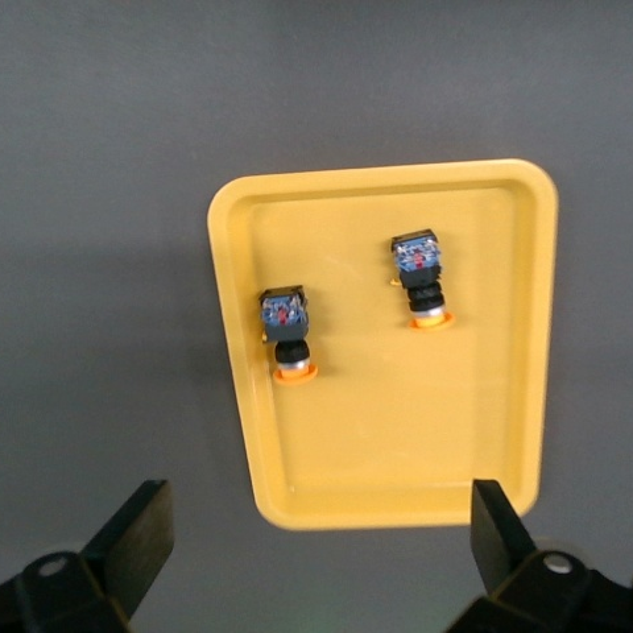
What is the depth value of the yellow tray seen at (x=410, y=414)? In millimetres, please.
476 mm
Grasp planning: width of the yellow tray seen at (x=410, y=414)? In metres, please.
0.264 m
